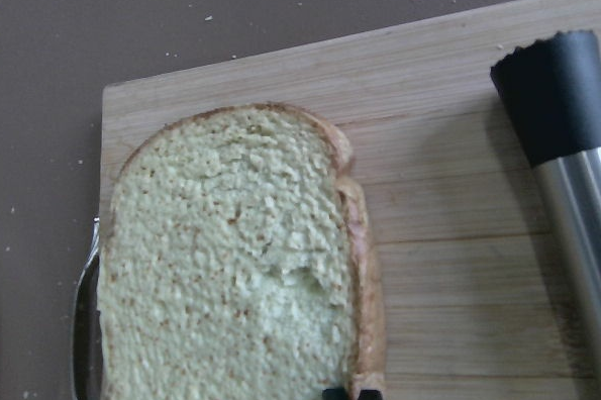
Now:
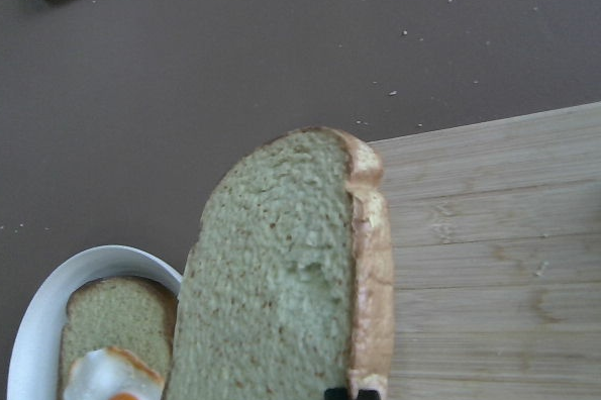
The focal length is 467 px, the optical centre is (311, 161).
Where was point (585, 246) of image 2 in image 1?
[390, 197]
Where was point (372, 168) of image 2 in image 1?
moved
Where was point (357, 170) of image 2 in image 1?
moved
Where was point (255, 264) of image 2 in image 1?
moved
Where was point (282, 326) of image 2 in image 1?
moved
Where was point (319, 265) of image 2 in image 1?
moved
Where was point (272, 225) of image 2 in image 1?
moved
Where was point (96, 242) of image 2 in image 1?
out of view
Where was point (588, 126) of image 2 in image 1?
[406, 48]
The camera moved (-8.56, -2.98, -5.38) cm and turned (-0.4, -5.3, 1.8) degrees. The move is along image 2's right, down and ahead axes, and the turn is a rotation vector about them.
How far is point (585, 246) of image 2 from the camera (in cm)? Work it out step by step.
Same point in image 1: (390, 197)
Lens distortion: small
Without the rotation = (390, 197) rotated by (0.4, 5.3, -1.8) degrees = (436, 191)
Shift in x = 436 − 585 = -149 px
Pixels from centre = 436 − 311 = 125 px
Depth = (focal length × move right − pixels from centre × move ahead) ÷ shift = (467 × (-8.56) − 125 × (-5.38)) ÷ (-149) = (-3997.52 − (-672.5)) ÷ (-149) = -3325.02 ÷ (-149) = 22.3 cm
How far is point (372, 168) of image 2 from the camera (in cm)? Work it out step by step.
Same point in image 1: it moved, so can't triangulate
Depth ≈ 16.1 cm
